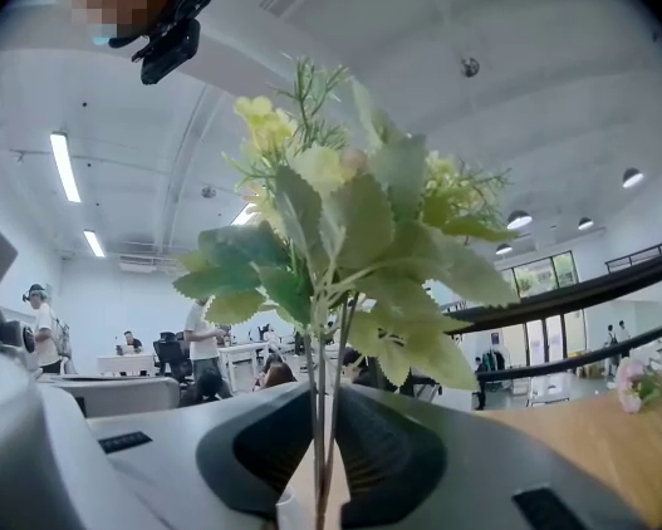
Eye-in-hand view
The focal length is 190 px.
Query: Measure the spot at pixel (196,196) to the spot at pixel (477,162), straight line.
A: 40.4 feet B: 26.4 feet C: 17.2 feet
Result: C
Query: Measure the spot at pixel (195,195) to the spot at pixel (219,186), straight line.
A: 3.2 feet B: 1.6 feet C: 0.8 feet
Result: B
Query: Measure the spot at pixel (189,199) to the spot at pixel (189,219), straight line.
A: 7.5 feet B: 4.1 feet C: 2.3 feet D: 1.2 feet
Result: C
